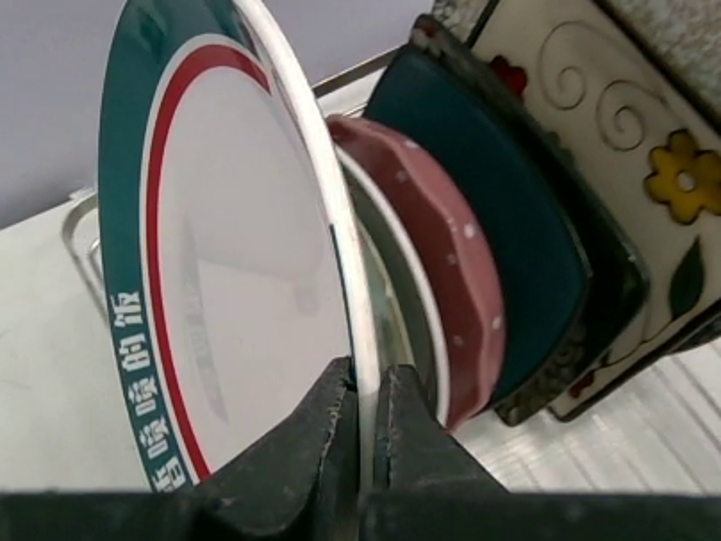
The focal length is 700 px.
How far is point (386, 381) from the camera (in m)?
0.129
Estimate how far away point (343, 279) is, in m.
0.129
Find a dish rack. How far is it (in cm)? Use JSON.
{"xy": [712, 422], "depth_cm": 49.7}
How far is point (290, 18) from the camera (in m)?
0.518
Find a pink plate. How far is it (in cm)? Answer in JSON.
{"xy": [443, 229], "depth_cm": 32.6}
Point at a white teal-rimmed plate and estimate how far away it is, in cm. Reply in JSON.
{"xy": [229, 238], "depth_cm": 22.7}
